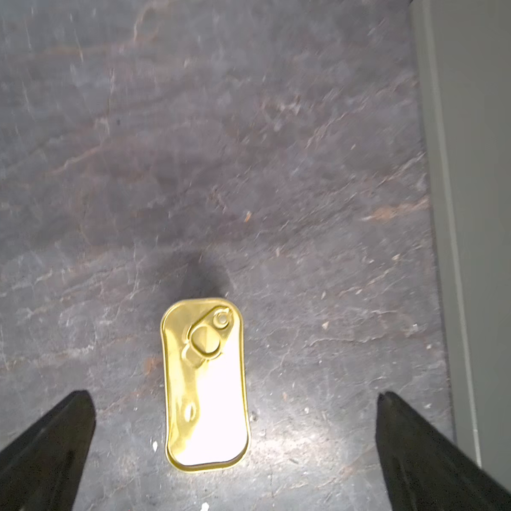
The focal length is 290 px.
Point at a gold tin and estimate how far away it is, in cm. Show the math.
Pixel: (201, 325)
Endpoints: (165, 386), (244, 383)
Apparent size = √((244 − 165)² + (386 − 383)²) = 79 px
Actual size ≈ 5.2 cm
Distance = focal length × actual size ÷ apparent size = 290 × 5.2 ÷ 79 = 19.1 cm
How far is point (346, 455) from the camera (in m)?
0.239
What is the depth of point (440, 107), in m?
0.263
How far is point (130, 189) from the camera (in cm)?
24.7
